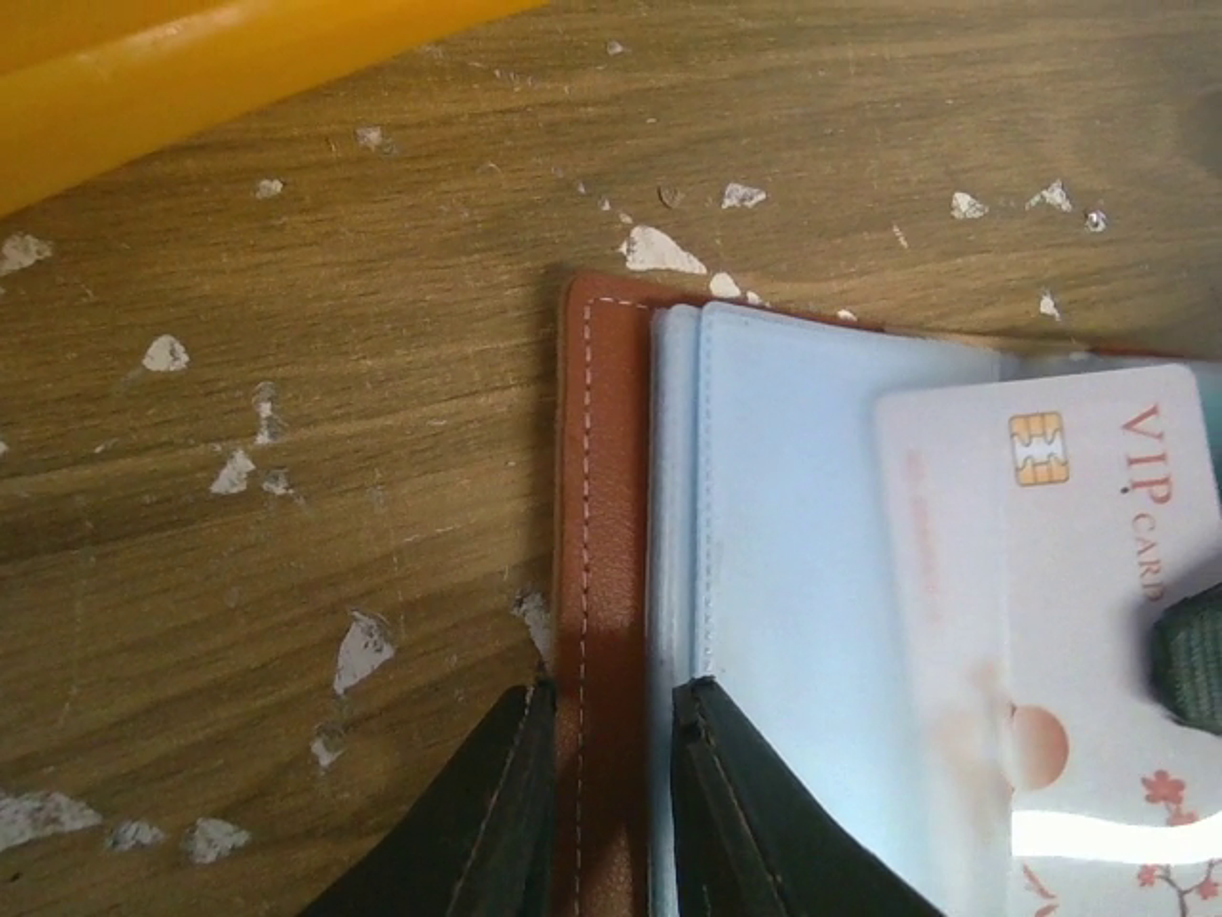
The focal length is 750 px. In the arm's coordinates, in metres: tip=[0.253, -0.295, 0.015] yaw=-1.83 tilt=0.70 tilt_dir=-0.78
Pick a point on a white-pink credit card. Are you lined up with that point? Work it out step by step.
White-pink credit card: pixel (1068, 612)
Spot straight below the gripper: (604, 730)
Offset right in the image ≈ 0.074 m
Offset up in the image ≈ 0.013 m
Image right, in the arm's axes = (cos(yaw), sin(yaw)) = (cos(-1.83), sin(-1.83)) = (-0.256, -0.967)
Image up, in the arm's axes = (-sin(yaw), cos(yaw)) = (0.967, -0.256)
Move = offset right × image right + offset up × image up = 0.074 × (-0.256, -0.967) + 0.013 × (0.967, -0.256) = (-0.006, -0.075) m
Goal = tip + move = (0.253, -0.295) + (-0.006, -0.075) = (0.247, -0.370) m
Length of the move = √((-0.006)² + (-0.075)²) = 0.075 m
Lined up (within 0.02 m)? 0.075 ≥ 0.02, so no
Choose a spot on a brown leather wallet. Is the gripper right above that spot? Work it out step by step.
Brown leather wallet: pixel (600, 459)
Spot straight below the gripper: (604, 730)
Offset right in the image ≈ 0.000 m
Offset up in the image ≈ 0.035 m
Image right, in the arm's axes = (cos(yaw), sin(yaw)) = (cos(-1.83), sin(-1.83)) = (-0.256, -0.967)
Image up, in the arm's axes = (-sin(yaw), cos(yaw)) = (0.967, -0.256)
Move = offset right × image right + offset up × image up = 0.000 × (-0.256, -0.967) + 0.035 × (0.967, -0.256) = (0.034, -0.009) m
Goal = tip + move = (0.253, -0.295) + (0.034, -0.009) = (0.287, -0.304) m
Length of the move = √(0.034² + (-0.009)²) = 0.035 m
Lined up (within 0.02 m)? 0.035 ≥ 0.02, so no
